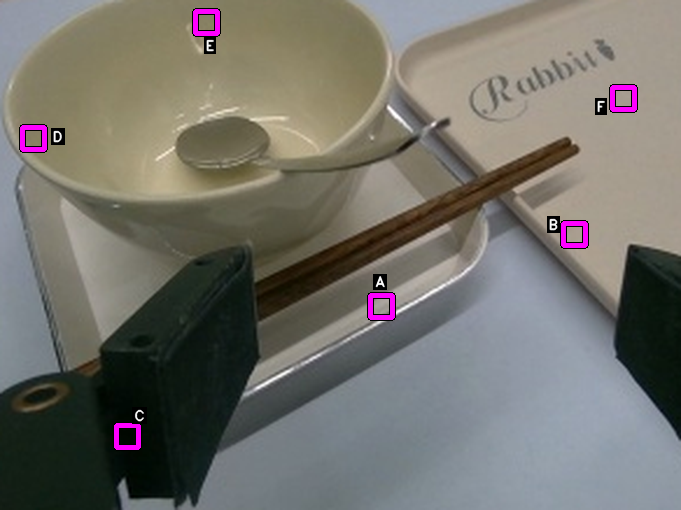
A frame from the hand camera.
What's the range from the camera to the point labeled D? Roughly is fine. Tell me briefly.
The camera is 157 mm from the point labeled D.

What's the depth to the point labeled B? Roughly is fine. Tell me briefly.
The camera is 197 mm from the point labeled B.

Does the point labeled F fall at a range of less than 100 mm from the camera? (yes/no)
No

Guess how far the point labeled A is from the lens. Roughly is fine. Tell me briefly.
That's 184 mm.

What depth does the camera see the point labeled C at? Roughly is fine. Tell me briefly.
It's 69 mm away.

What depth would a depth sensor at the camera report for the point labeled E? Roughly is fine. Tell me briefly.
About 208 mm.

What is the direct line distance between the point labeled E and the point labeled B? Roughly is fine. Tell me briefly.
~172 mm

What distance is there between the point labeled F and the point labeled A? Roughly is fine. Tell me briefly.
About 173 mm, straight-line.

